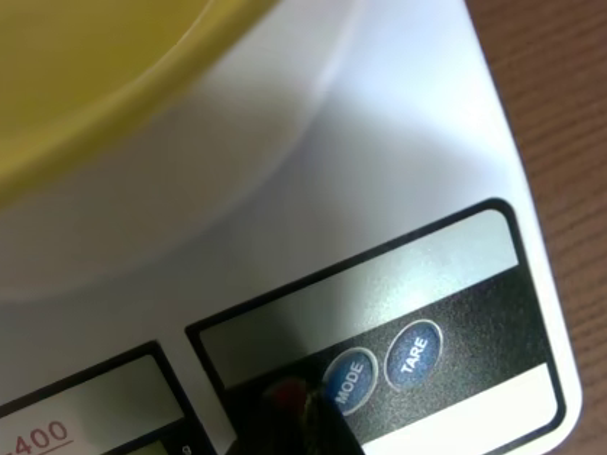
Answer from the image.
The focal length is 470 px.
With 12 o'clock as straight ahead, which is closer to the direction of the TARE button at (415, 349) for a viewer at the camera looking where it looks: 9 o'clock or 3 o'clock?
3 o'clock
Imagine wiping the image blank with a sideways stroke beginning at the right border. Does the scale at (44, 407) vanish ahead of the centre point?
no
If a hook dragged the TARE button at (415, 349) horizontally until it reached the nearer side edge of the picture, would it move right or left?
right
